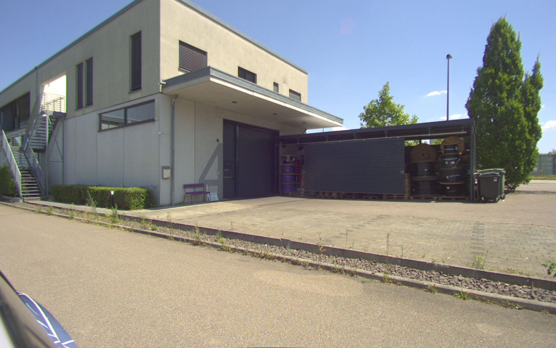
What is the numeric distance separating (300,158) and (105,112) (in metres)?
12.6

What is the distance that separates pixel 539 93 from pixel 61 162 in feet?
90.6

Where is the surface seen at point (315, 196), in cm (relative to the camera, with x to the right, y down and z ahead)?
(258, 141, 1767)

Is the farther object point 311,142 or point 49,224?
point 311,142

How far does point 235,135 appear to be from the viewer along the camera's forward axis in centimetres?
1635

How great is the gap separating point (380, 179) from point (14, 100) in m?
30.6

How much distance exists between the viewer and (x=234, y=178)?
16.3m

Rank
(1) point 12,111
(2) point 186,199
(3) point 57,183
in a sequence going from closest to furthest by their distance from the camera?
(2) point 186,199, (3) point 57,183, (1) point 12,111

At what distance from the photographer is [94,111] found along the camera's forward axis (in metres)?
15.8

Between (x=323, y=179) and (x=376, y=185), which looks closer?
(x=376, y=185)

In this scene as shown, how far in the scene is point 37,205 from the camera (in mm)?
14545

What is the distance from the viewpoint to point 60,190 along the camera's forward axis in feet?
50.3

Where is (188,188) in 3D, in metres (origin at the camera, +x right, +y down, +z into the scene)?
(-3.91, 0.68, 13.30)

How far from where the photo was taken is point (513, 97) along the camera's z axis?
14.9 meters

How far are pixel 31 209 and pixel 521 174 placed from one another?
24.5 meters

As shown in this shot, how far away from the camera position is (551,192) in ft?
49.6

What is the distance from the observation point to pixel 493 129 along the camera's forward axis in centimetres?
1537

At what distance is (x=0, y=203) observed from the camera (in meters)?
17.2

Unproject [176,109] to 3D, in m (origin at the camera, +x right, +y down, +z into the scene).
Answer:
(-4.33, -2.75, 12.89)

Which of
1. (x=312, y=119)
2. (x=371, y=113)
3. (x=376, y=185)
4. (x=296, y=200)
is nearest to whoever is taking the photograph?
(x=376, y=185)

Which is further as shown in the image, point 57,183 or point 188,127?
point 57,183

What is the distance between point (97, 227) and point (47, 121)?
495 inches

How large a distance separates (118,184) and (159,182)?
3.44 meters
